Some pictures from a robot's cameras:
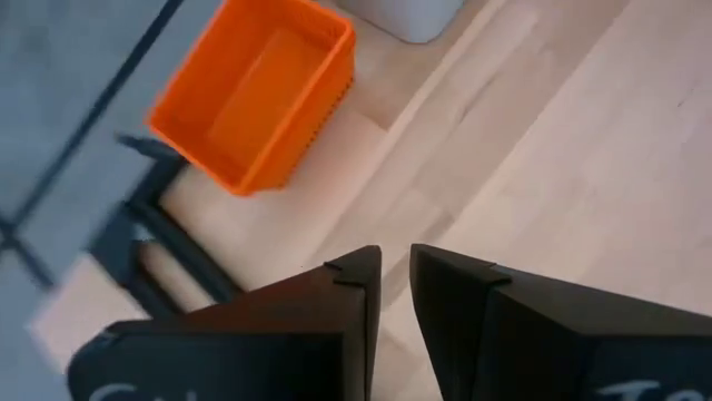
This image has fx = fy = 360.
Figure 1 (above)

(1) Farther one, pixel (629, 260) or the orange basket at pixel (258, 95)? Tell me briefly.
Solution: That's the orange basket at pixel (258, 95).
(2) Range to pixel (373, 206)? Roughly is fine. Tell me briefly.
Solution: Roughly 12 inches from the viewpoint.
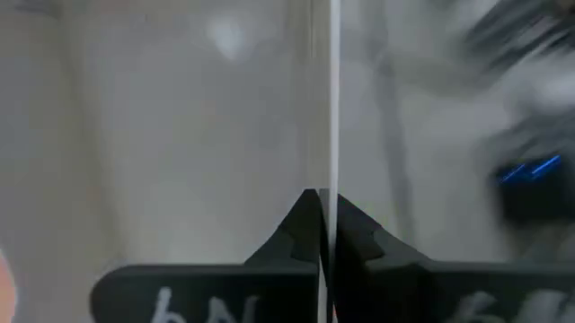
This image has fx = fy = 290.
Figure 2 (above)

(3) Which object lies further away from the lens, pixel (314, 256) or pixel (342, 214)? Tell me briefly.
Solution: Pixel (342, 214) is deeper.
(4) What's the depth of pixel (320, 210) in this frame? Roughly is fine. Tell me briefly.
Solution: About 4 inches from the camera.
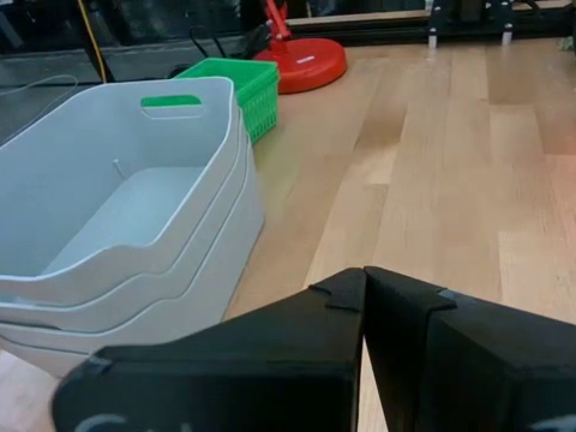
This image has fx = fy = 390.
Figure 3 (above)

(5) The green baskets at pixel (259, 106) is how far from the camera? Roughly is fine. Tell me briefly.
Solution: It's about 18 inches away.
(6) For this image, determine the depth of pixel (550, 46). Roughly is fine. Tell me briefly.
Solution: Close to 22 inches.
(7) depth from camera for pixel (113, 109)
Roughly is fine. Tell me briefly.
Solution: It's 15 inches away.
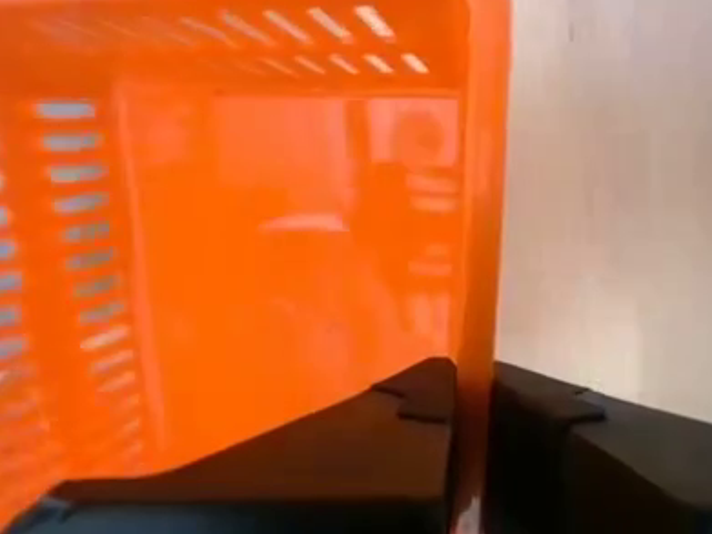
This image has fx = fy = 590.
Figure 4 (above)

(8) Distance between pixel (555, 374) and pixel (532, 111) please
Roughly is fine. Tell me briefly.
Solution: About 4 inches apart.
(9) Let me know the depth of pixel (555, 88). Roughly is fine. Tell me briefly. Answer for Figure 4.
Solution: Looks like 7 inches.
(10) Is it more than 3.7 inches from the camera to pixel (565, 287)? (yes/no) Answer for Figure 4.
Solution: yes
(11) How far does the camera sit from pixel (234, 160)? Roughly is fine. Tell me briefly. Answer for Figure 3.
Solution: Close to 12 inches.
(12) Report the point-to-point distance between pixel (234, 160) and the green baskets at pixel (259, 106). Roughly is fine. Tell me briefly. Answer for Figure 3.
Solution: Somewhere around 7 inches.
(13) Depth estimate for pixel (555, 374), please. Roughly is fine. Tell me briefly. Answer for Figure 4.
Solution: The camera is 8 inches from pixel (555, 374).
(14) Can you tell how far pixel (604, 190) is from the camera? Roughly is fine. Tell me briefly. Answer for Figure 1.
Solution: 11 inches from the camera.
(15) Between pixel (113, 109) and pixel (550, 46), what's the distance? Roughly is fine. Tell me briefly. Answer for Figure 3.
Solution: Straight line: 24 inches.
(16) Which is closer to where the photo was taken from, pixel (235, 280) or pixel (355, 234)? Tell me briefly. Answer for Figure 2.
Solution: The closer one is pixel (235, 280).
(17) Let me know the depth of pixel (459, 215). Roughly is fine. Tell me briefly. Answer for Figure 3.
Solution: The depth is 13 inches.
